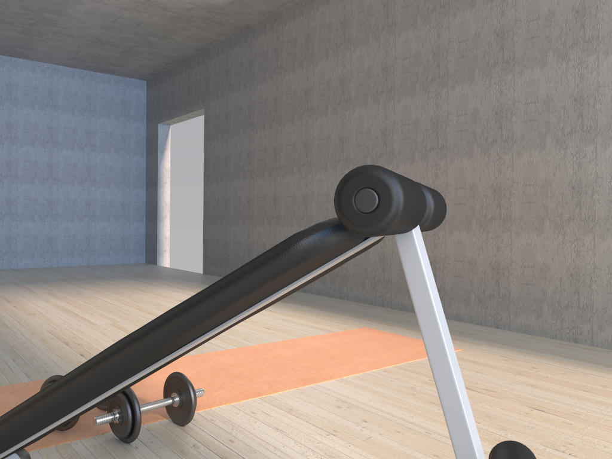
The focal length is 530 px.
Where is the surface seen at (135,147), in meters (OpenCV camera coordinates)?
(-2.55, -1.23, 7.96)

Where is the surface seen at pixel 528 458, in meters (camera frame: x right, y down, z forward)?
(0.37, 0.38, 0.89)

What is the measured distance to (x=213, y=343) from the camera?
114 inches

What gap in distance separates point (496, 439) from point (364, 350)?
45.4 inches

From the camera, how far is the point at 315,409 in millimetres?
1915

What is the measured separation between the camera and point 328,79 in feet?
15.5

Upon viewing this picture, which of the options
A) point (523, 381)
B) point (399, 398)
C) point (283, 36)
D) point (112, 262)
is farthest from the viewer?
point (112, 262)

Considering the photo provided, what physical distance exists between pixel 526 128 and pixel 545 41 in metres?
0.51

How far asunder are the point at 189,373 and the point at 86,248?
5842 millimetres

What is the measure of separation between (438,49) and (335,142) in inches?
48.0

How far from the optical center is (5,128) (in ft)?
22.6

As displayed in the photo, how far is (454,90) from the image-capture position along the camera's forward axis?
12.0 feet

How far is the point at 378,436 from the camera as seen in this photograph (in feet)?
5.52

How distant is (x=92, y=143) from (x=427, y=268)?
301 inches

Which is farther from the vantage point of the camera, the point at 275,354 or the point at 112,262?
the point at 112,262

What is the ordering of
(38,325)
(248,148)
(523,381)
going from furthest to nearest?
(248,148) → (38,325) → (523,381)

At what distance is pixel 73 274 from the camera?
252 inches

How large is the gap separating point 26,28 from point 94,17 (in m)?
0.97

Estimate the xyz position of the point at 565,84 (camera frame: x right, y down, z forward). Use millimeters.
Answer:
(1499, -838, 3066)

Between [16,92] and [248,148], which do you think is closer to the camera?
[248,148]

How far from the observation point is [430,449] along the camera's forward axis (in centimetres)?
160

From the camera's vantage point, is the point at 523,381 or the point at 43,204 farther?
the point at 43,204

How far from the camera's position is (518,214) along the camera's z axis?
3295 millimetres
